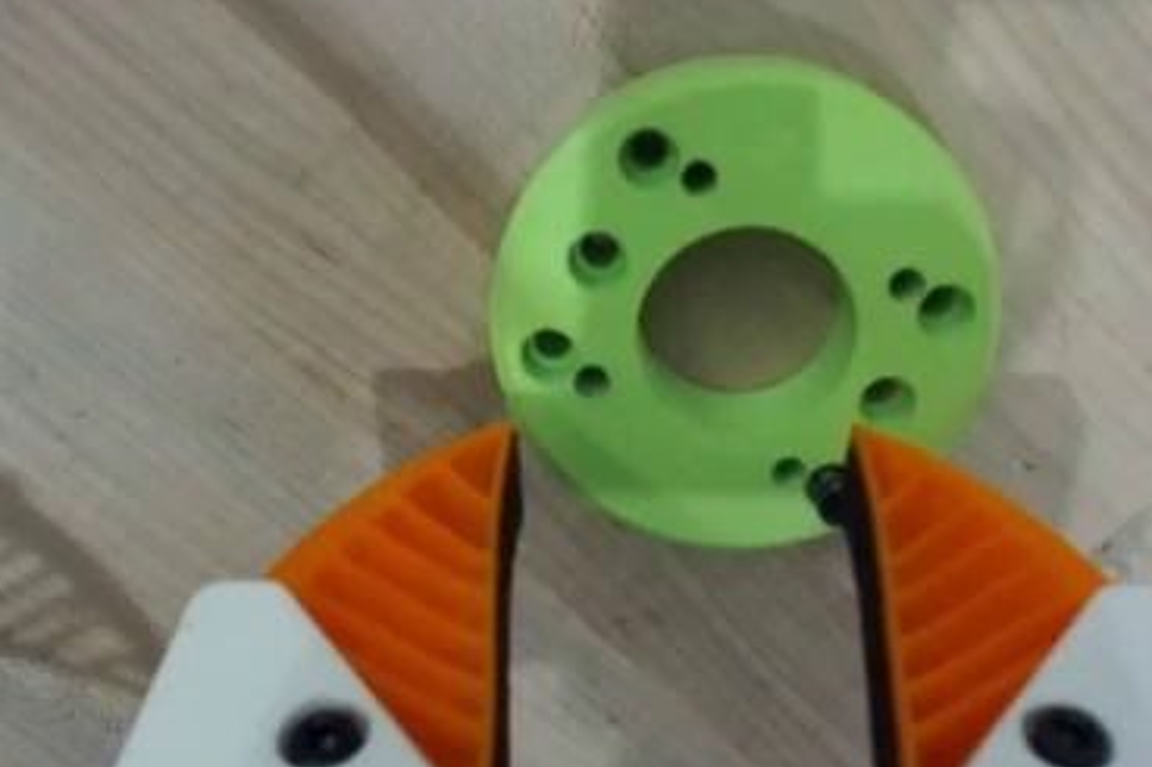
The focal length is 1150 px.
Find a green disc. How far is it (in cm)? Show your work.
Position in the image: (737, 142)
Edge pixels: (570, 478), (922, 126)
Size in pixels = √((922 − 570)² + (478 − 126)²) = 498 px
Physical size ≈ 8.5 cm
Distance = focal length × physical size / size in pixels = 1150 × 8.5 / 498 = 19.6 cm
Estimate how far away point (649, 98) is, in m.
0.181
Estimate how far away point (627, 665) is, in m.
0.252
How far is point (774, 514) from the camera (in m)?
0.213
